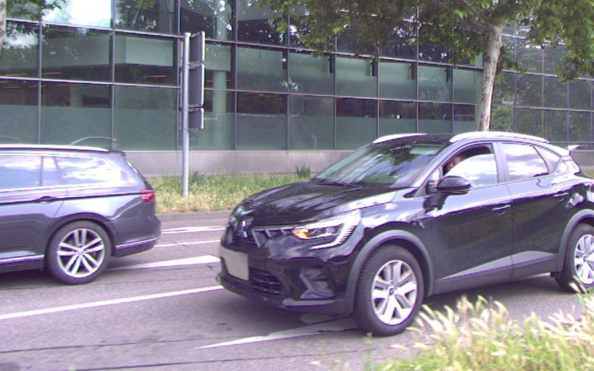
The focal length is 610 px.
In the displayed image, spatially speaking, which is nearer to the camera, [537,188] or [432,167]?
[432,167]

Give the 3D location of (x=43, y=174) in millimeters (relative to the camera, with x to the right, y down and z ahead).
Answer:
(-2691, -115, 6393)

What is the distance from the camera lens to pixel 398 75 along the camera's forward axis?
40.1 meters

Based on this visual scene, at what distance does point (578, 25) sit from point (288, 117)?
924 inches

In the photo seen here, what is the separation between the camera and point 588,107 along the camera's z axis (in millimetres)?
50149

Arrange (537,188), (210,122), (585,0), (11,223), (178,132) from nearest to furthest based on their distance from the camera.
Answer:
(537,188) < (11,223) < (585,0) < (210,122) < (178,132)

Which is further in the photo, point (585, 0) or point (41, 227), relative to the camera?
point (585, 0)

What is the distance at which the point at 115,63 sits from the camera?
179 feet

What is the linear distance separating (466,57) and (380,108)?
137 feet

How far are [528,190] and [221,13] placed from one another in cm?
3000

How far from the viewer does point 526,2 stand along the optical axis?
67.4 ft

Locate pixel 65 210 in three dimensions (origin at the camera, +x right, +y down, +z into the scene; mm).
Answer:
(-2443, 250, 6395)

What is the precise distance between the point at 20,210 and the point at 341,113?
69571mm

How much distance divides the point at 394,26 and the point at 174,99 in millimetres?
47570

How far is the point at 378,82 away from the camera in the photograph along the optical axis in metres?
42.7

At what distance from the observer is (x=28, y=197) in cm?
619

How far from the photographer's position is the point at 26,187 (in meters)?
6.25

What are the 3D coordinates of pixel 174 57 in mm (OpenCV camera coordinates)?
(-6632, -6654, 32417)

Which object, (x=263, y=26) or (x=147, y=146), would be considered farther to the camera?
(x=263, y=26)

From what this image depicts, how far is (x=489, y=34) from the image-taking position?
24.1m

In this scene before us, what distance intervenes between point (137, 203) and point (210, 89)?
18.6m

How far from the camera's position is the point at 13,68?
2064cm

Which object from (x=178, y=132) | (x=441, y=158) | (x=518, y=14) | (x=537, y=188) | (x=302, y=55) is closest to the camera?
(x=441, y=158)
